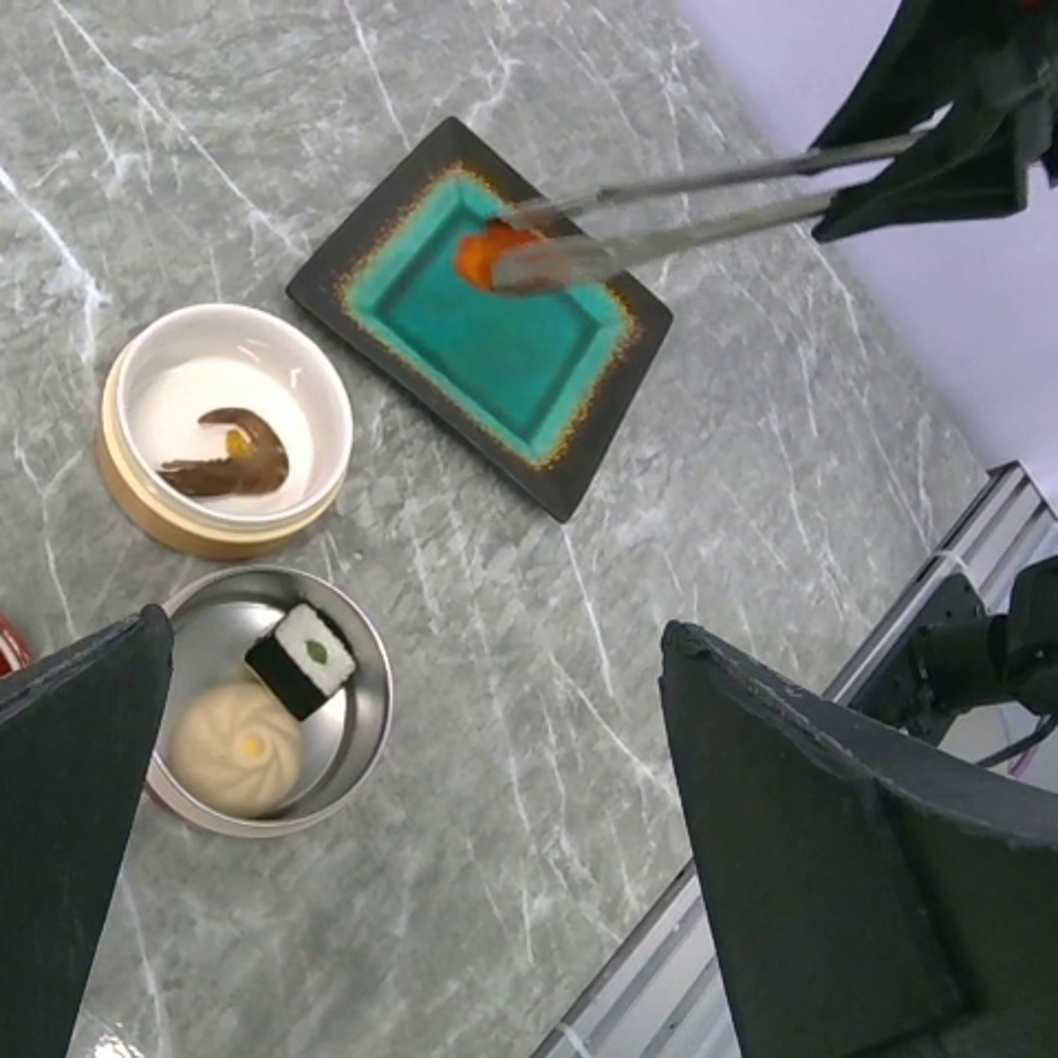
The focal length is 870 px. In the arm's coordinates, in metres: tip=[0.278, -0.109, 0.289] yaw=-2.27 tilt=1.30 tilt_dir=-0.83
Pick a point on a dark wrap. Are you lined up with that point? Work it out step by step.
Dark wrap: at (298, 657)
Where the gripper would land if lowered straight down: (176, 773)
Error right in the picture: about 0.046 m
Error up in the picture: about 0.053 m
Picture right, in the arm's axes = (cos(yaw), sin(yaw)) = (cos(-2.27), sin(-2.27)) = (-0.644, -0.765)
Picture up, in the arm's axes = (-sin(yaw), cos(yaw)) = (0.765, -0.644)
Move = error right * picture right + error up * picture up = 0.046 * (-0.644, -0.765) + 0.053 * (0.765, -0.644) = (0.011, -0.069) m
Goal = tip + move = (0.278, -0.109) + (0.011, -0.069) = (0.289, -0.178) m
Distance to move = sqrt(0.011^2 + (-0.069)^2) = 0.070 m
Lined up (within 0.02 m)? 0.070 >= 0.02, so no
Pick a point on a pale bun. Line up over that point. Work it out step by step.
Pale bun: at (230, 743)
Where the gripper would land if lowered straight down: (176, 773)
Error right in the picture: about 0.022 m
Error up in the picture: about 0.014 m
Picture right, in the arm's axes = (cos(yaw), sin(yaw)) = (cos(-2.27), sin(-2.27)) = (-0.644, -0.765)
Picture up, in the arm's axes = (-sin(yaw), cos(yaw)) = (0.765, -0.644)
Move = error right * picture right + error up * picture up = 0.022 * (-0.644, -0.765) + 0.014 * (0.765, -0.644) = (-0.003, -0.026) m
Goal = tip + move = (0.278, -0.109) + (-0.003, -0.026) = (0.275, -0.135) m
Distance to move = sqrt((-0.003)^2 + (-0.026)^2) = 0.026 m
Already lined up (within 0.02 m)? 0.026 >= 0.02, so no
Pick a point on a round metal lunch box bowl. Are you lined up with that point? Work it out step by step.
Round metal lunch box bowl: at (373, 662)
Where the gripper would land if lowered straight down: (176, 773)
Error right in the picture: about 0.084 m
Error up in the picture: about 0.057 m
Picture right, in the arm's axes = (cos(yaw), sin(yaw)) = (cos(-2.27), sin(-2.27)) = (-0.644, -0.765)
Picture up, in the arm's axes = (-sin(yaw), cos(yaw)) = (0.765, -0.644)
Move = error right * picture right + error up * picture up = 0.084 * (-0.644, -0.765) + 0.057 * (0.765, -0.644) = (-0.010, -0.101) m
Goal = tip + move = (0.278, -0.109) + (-0.010, -0.101) = (0.268, -0.210) m
Distance to move = sqrt((-0.010)^2 + (-0.101)^2) = 0.101 m
Lined up (within 0.02 m)? 0.101 >= 0.02, so no
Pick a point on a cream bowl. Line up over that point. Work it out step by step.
Cream bowl: at (131, 486)
Where the gripper would land if lowered straight down: (176, 773)
Error right in the picture: about -0.034 m
Error up in the picture: about 0.119 m
Picture right, in the arm's axes = (cos(yaw), sin(yaw)) = (cos(-2.27), sin(-2.27)) = (-0.644, -0.765)
Picture up, in the arm's axes = (-sin(yaw), cos(yaw)) = (0.765, -0.644)
Move = error right * picture right + error up * picture up = -0.034 * (-0.644, -0.765) + 0.119 * (0.765, -0.644) = (0.113, -0.051) m
Goal = tip + move = (0.278, -0.109) + (0.113, -0.051) = (0.391, -0.160) m
Distance to move = sqrt(0.113^2 + (-0.051)^2) = 0.124 m
Already lined up (within 0.02 m)? 0.124 >= 0.02, so no
